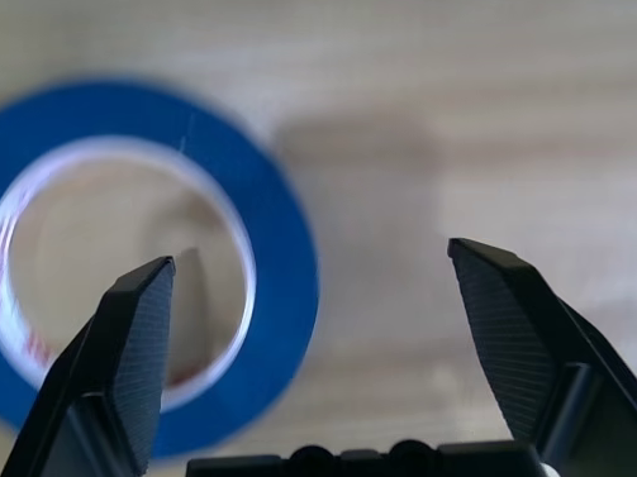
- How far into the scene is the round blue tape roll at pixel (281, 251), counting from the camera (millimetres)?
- 164 millimetres
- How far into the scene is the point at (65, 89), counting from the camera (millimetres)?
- 152 millimetres
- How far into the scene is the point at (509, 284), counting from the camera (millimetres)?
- 100 millimetres
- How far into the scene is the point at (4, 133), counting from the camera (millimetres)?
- 152 millimetres
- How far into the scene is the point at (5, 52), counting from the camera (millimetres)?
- 152 millimetres
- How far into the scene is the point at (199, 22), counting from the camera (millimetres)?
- 158 millimetres
